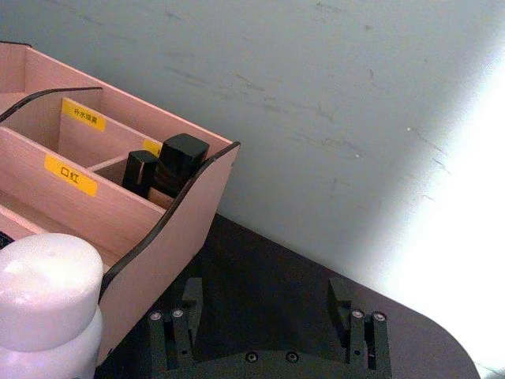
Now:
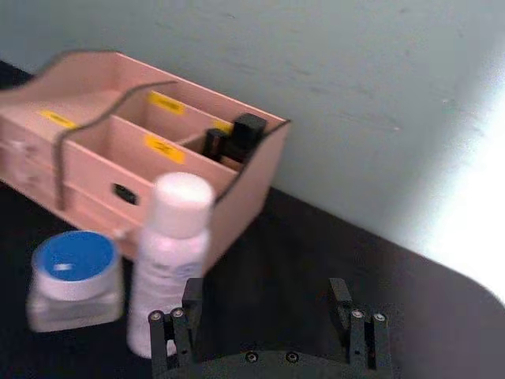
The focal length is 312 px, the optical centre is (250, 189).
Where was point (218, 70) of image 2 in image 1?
[159, 78]
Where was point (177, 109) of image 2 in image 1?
[95, 123]
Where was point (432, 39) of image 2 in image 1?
[397, 62]
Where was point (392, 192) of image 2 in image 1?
[351, 225]
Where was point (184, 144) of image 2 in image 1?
[99, 171]
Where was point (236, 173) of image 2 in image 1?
[164, 211]
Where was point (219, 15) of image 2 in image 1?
[160, 14]
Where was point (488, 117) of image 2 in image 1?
[451, 149]
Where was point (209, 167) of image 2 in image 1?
[130, 203]
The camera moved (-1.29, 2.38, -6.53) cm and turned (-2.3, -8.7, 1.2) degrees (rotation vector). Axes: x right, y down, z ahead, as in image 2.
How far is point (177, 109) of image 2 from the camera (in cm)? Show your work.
Same point in image 1: (95, 123)
Lens distortion: small
Corrected for the turn = (95, 123) rotated by (2.3, 8.7, -1.2) degrees = (148, 117)
Disparity in x = 148 - 177 = -29 px
Pixels from centre = 148 - 250 = -102 px
Depth = (focal length * move right - pixels from centre * move ahead) / disparity = (312 * (-1.29) - (-102) * (-6.53)) / (-29) = (-402.48 - 666.06) / (-29) = -1068.54 / (-29) = 36.8 cm
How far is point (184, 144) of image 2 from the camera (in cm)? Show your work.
Same point in image 1: (99, 171)
Lens distortion: small
Corrected for the turn = (99, 171) rotated by (2.3, 8.7, -1.2) degrees = (153, 162)
Disparity in x = 153 - 184 = -31 px
Pixels from centre = 153 - 250 = -97 px
Depth = (focal length * move right - pixels from centre * move ahead) / disparity = (312 * (-1.29) - (-97) * (-6.53)) / (-31) = (-402.48 - 633.41) / (-31) = -1035.89 / (-31) = 33.4 cm
